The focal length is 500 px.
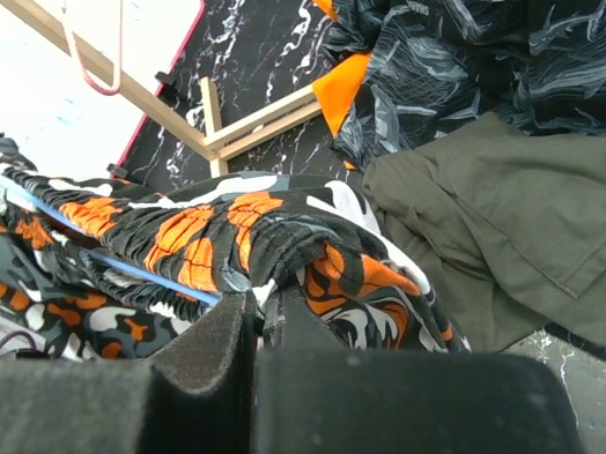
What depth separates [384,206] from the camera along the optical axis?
1.584 ft

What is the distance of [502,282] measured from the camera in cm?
41.2

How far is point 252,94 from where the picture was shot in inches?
27.40

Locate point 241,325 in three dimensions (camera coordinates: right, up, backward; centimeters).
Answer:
(-1.2, -1.8, -9.4)

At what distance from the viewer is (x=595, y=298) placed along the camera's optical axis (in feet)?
1.254

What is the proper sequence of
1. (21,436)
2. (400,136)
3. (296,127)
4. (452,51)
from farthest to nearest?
(296,127), (400,136), (452,51), (21,436)

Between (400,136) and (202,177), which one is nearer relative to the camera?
(400,136)

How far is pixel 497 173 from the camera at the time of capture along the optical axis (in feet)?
1.353

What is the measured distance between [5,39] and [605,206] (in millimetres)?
744

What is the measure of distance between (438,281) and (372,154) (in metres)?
0.172

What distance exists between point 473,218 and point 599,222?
93 mm

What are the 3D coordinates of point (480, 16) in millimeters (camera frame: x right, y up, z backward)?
(115, 137, -325)

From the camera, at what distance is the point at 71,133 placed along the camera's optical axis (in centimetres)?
70.6

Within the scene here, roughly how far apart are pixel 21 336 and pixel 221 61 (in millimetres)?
514

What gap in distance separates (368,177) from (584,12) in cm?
24.2

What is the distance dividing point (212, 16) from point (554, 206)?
0.622 metres

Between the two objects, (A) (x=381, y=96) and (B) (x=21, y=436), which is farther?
(A) (x=381, y=96)

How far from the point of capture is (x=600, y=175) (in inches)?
14.78

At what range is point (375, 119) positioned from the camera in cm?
56.6

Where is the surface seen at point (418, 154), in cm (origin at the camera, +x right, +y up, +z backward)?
(10.8, 6.9, -47.4)

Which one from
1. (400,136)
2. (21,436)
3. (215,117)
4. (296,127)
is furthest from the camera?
(215,117)

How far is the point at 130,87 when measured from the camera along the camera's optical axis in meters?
0.522

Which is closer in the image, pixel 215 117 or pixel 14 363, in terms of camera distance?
pixel 14 363
